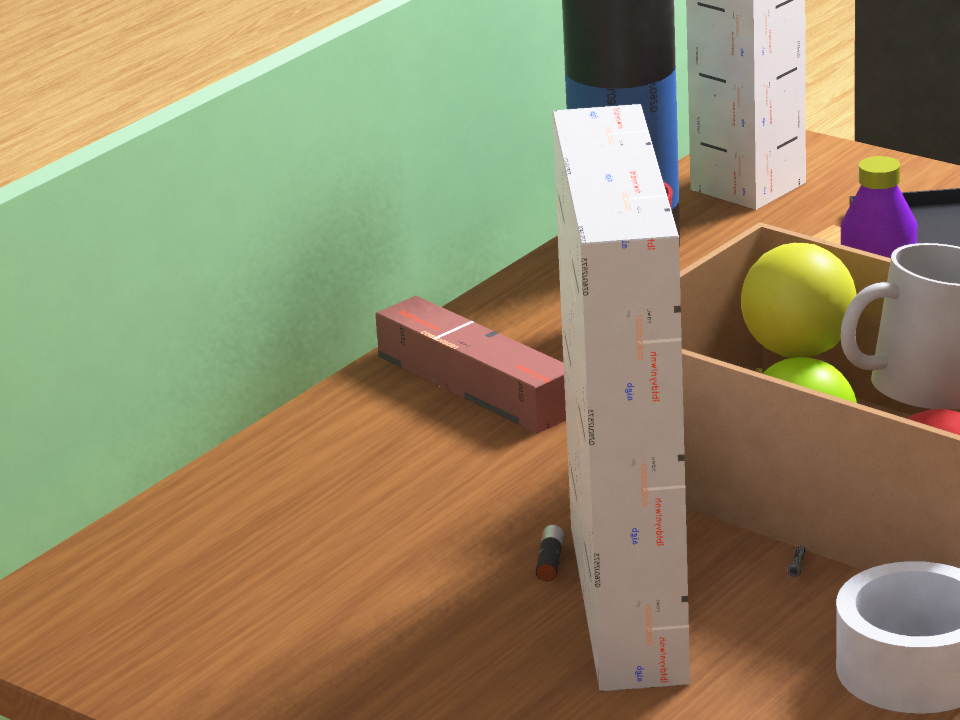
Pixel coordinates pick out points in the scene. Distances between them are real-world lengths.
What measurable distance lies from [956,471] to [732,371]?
173 mm

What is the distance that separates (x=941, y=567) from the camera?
6.148ft

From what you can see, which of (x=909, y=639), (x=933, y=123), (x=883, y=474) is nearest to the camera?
(x=909, y=639)

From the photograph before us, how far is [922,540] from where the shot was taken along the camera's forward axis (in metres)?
1.92

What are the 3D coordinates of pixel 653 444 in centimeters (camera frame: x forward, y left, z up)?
(177.7, -10.4, -5.0)

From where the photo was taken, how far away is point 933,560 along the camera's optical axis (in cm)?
192.4

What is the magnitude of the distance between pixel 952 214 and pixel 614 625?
2.423 ft

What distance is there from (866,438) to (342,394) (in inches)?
18.42

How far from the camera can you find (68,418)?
2.13 meters

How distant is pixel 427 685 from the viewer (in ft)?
6.14

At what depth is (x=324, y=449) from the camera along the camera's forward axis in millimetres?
2153

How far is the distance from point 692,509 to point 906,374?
0.18 m

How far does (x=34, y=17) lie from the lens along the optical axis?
5466mm

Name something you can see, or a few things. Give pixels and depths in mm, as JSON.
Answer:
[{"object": "box", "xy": [473, 362], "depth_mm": 2185}]

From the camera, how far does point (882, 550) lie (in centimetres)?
194.9

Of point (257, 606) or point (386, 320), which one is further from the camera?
point (386, 320)

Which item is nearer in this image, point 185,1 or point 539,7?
point 539,7

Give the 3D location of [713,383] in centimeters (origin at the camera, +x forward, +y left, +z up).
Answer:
(198.8, -15.6, -1.6)
